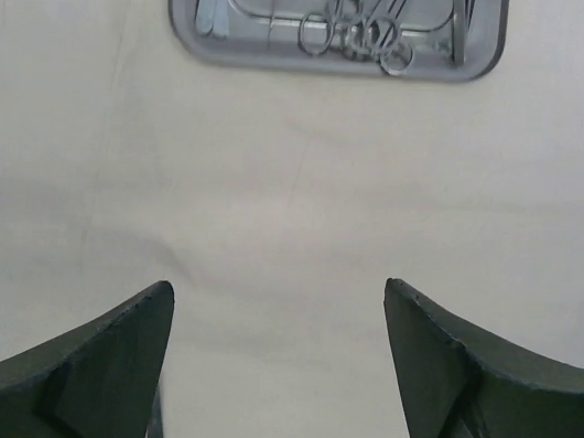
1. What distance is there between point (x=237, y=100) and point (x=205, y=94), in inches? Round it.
1
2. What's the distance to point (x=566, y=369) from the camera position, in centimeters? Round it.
7
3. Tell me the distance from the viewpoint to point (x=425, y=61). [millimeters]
322
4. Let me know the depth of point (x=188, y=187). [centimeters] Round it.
31
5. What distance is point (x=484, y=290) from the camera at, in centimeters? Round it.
35
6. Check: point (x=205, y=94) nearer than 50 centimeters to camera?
yep
